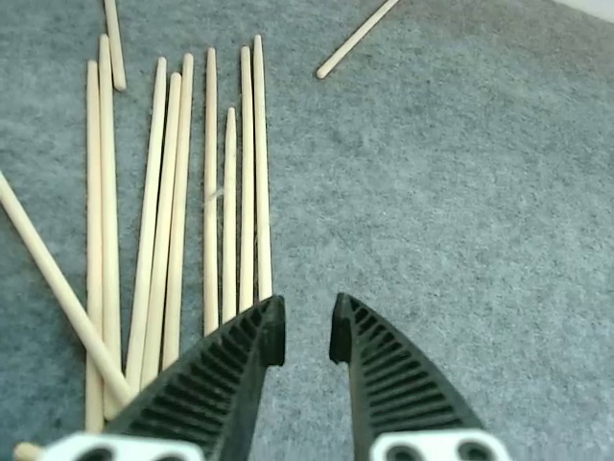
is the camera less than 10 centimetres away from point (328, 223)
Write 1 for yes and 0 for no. 0
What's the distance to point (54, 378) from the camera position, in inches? ~5.9 inches
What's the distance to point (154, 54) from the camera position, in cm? ~24.3 centimetres
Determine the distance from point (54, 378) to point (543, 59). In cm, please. ~40.0 centimetres
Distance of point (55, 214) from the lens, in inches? ~7.0 inches
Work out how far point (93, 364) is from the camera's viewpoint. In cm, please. ~15.2 centimetres
